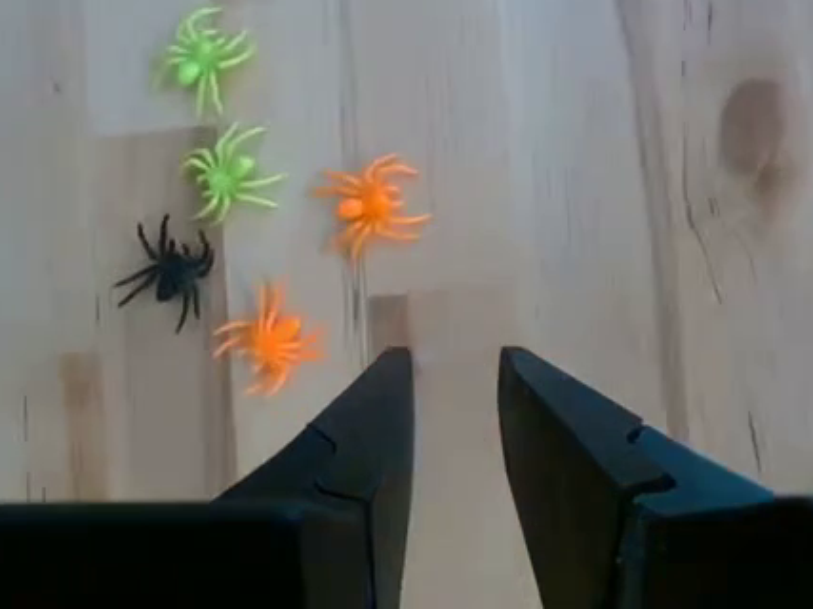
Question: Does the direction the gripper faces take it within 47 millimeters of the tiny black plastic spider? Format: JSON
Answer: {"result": false}

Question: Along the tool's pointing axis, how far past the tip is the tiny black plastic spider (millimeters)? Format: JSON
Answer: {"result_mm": 82}

